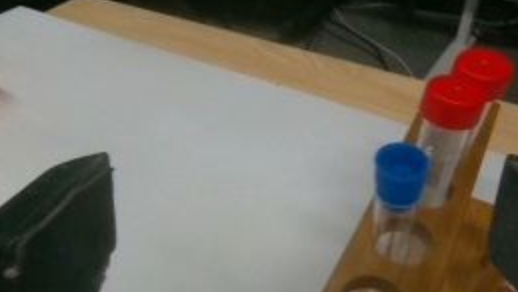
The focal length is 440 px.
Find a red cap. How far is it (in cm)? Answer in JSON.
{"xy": [453, 101], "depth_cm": 14.7}
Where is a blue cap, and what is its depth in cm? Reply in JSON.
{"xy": [401, 157], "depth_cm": 13.8}
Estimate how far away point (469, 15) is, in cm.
148.9
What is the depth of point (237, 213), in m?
0.287
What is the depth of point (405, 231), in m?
0.154
